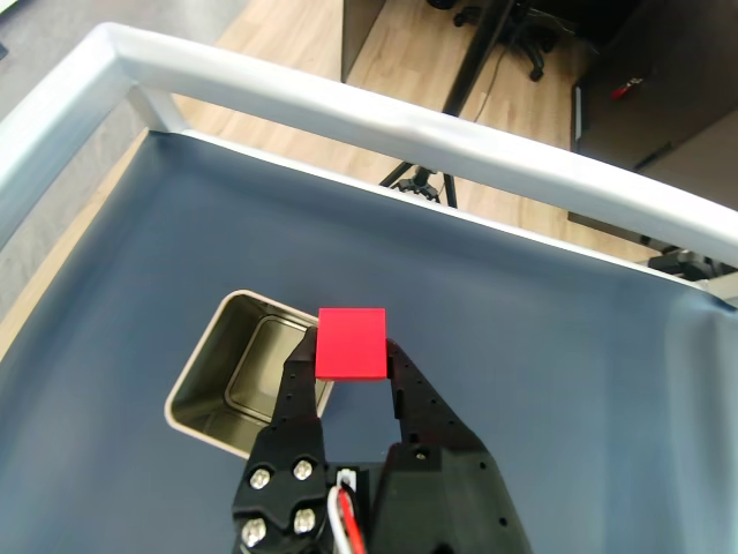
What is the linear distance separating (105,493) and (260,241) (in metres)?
0.221

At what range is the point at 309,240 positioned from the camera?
278 mm

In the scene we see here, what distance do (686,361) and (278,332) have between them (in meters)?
0.396

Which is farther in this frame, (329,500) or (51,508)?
(51,508)

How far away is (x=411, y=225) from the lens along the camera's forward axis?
0.293 metres

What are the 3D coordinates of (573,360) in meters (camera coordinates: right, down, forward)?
(0.200, 0.079, 0.266)

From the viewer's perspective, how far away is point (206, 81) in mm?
215

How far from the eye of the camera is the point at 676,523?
0.721ft

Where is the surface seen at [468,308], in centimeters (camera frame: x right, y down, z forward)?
(10.4, 3.1, 27.4)

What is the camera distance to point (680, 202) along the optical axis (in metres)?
0.215

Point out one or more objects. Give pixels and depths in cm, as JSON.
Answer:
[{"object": "container", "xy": [220, 374], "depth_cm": 21.0}, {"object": "red cube", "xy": [352, 343], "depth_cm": 12.7}]

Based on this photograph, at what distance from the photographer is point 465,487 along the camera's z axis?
0.071m

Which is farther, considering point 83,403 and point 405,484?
point 83,403

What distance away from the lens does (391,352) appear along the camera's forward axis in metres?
0.127

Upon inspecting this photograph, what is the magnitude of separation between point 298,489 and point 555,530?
257mm

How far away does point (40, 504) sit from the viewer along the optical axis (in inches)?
7.59

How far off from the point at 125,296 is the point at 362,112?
0.251 meters
